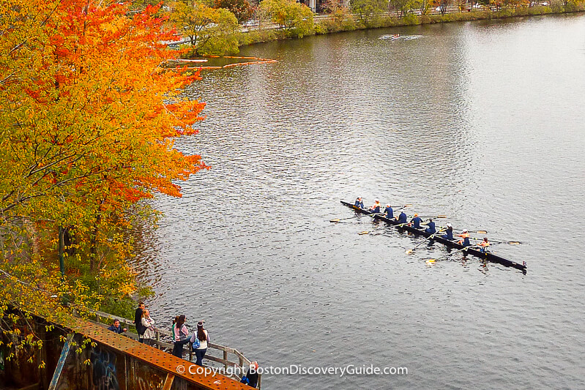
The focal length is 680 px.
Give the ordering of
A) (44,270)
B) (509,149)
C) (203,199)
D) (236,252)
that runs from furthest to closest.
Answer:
(509,149) → (203,199) → (236,252) → (44,270)

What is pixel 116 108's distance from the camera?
26.4 m

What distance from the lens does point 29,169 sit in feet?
76.5

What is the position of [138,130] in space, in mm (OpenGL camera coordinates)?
(-6384, 2663, -27938)

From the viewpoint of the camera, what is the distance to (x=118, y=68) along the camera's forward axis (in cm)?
3092

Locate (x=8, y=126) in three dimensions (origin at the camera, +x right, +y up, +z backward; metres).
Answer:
(-9.80, 2.37, -23.31)

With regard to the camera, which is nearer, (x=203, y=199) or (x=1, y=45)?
(x=1, y=45)

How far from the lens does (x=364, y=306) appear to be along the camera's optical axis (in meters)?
38.6

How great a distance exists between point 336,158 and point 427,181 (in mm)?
10550

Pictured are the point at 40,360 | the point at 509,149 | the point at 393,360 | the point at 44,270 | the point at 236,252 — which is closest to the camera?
the point at 44,270

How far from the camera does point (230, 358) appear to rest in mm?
33312

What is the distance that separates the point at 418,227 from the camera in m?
48.4

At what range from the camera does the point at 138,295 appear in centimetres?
3900

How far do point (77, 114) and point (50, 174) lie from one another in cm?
318

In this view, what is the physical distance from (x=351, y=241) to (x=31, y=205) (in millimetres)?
28204

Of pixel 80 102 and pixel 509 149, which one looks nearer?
pixel 80 102

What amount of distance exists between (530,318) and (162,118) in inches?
891

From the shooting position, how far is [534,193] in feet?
182

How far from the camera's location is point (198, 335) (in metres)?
28.2

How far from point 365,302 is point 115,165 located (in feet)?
62.4

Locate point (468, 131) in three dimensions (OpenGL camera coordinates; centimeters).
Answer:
(1912, 693, -7356)

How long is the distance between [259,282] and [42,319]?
16.4 metres

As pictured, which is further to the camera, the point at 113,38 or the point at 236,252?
the point at 236,252
